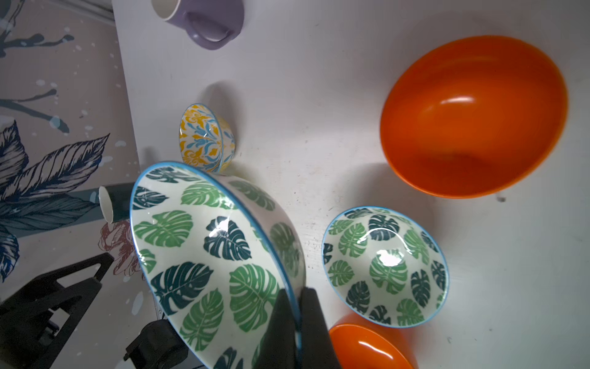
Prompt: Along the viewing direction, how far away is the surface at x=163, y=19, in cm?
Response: About 26.4 centimetres from the camera.

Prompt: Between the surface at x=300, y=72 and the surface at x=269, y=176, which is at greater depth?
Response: That's the surface at x=269, y=176.

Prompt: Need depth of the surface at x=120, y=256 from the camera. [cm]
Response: Estimated at 62.0 centimetres.

